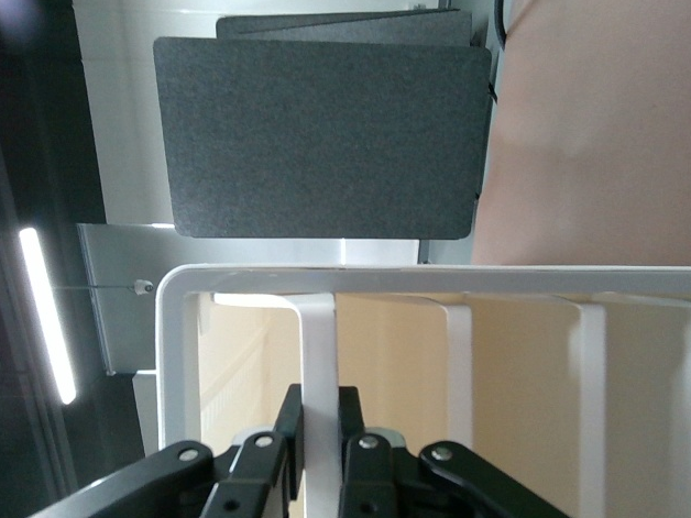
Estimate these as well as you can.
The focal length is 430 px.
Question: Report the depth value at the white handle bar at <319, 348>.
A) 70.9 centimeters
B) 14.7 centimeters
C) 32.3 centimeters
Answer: B) 14.7 centimeters

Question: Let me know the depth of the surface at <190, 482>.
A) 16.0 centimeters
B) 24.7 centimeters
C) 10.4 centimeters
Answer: C) 10.4 centimeters

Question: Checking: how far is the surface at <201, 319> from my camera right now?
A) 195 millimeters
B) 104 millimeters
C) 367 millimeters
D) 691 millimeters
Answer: A) 195 millimeters

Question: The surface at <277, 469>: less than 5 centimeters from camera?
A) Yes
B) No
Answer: B) No

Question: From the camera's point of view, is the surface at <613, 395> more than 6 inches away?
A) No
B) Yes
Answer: B) Yes

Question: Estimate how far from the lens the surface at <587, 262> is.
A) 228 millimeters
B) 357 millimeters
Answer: B) 357 millimeters

